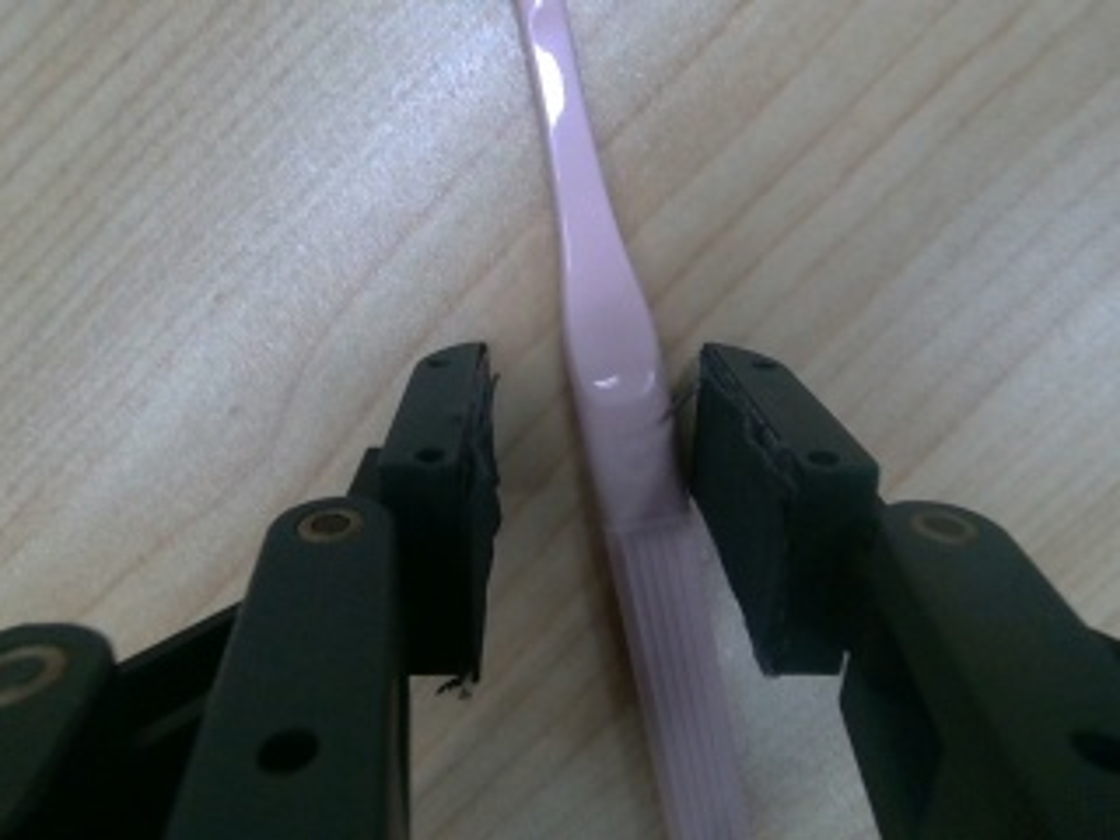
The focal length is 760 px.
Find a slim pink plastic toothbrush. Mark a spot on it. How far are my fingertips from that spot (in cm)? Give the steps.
Where the fingertips would meet: at (614, 433), depth ≈ 11.2 cm
Slim pink plastic toothbrush: at (610, 376), depth ≈ 10.7 cm
Forward = object depth - fingertip depth = 10.7 - 11.2 = -0.5 cm
Right of the fingertips ≈ -0.1 cm
Down from the fingertips ≈ -0.8 cm
Straight-line distance = √(forward² + right² + down²) = √((-0.5)² + (-0.1)² + (-0.8)²) = 0.9 cm
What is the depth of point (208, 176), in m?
0.105
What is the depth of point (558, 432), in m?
0.114
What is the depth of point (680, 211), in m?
0.108
